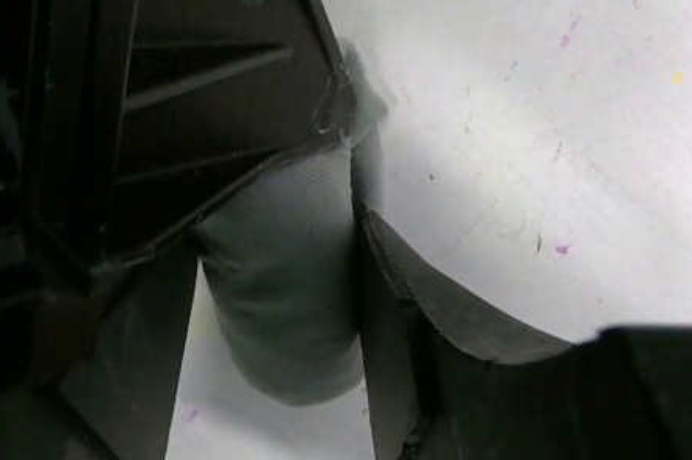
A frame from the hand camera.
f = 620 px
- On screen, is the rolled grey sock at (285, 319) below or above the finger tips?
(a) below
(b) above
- (a) below
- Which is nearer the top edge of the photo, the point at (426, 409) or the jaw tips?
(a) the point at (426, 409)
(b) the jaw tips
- (b) the jaw tips
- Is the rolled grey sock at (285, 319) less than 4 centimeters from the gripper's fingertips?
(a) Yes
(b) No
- (a) Yes
